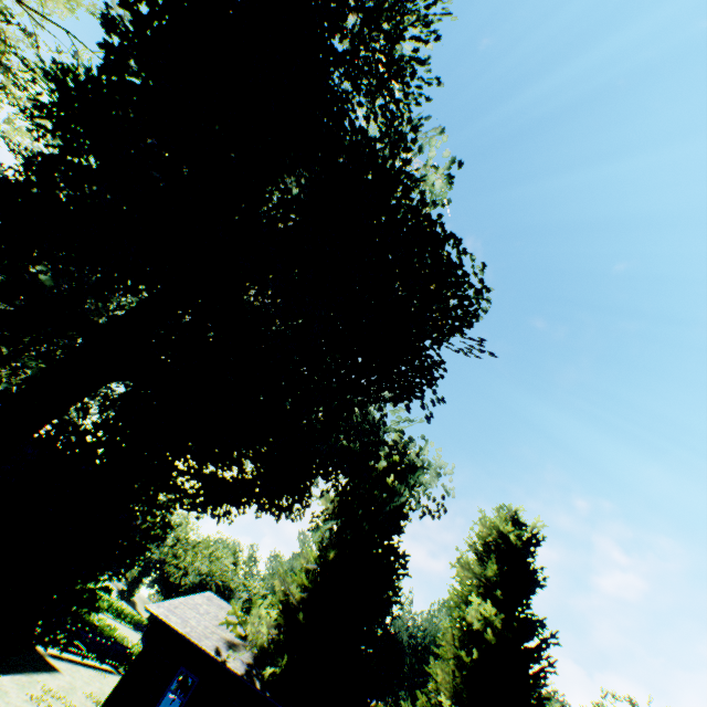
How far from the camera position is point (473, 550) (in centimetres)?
3216

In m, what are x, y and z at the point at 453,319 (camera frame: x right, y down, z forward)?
(4.21, -1.42, 14.88)

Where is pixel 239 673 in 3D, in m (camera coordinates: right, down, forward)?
(-4.83, 13.51, 14.93)

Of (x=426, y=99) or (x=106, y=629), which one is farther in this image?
(x=106, y=629)

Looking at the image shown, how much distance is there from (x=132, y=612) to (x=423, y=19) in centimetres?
10324

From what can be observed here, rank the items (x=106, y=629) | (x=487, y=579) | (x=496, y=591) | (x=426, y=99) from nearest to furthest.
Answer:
(x=426, y=99) < (x=496, y=591) < (x=487, y=579) < (x=106, y=629)

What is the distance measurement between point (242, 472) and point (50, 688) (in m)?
14.2

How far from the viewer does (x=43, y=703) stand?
50.8 ft

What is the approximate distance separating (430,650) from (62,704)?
284 ft

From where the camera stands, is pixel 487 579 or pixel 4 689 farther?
pixel 487 579

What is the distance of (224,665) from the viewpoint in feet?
49.7

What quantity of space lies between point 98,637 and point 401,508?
2604 centimetres

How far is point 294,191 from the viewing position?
17234 mm

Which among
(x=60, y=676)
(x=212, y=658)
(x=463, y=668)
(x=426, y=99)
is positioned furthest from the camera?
(x=463, y=668)

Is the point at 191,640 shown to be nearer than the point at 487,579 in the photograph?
Yes

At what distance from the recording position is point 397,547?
2103cm

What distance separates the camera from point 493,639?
2439 cm

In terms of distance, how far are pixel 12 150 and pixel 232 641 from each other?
3067cm

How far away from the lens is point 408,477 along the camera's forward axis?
19188 mm

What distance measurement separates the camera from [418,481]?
19625 mm

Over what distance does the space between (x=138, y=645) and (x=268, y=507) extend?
2645 cm

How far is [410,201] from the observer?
17.0m

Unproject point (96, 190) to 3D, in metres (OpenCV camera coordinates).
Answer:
(-11.34, -7.19, 15.60)
